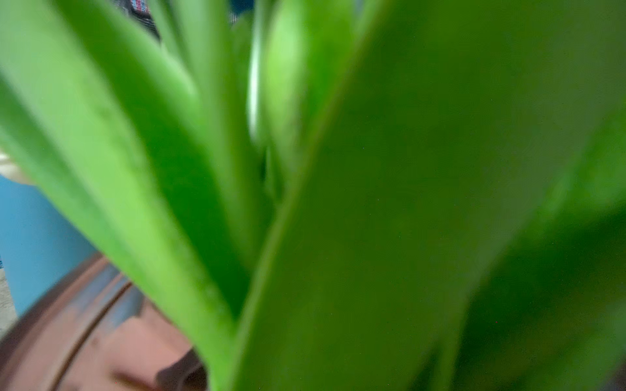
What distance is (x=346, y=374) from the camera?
0.07 meters

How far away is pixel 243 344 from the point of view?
66 millimetres

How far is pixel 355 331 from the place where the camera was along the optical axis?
0.07 meters

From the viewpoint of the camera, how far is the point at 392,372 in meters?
0.07

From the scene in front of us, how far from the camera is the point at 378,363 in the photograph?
7.1cm

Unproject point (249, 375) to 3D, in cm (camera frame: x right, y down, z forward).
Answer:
(-1.6, 4.7, 6.0)

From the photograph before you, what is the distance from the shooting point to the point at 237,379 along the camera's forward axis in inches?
2.41

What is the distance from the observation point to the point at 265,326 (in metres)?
0.07

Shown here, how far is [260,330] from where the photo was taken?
67mm

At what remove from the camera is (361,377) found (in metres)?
0.06
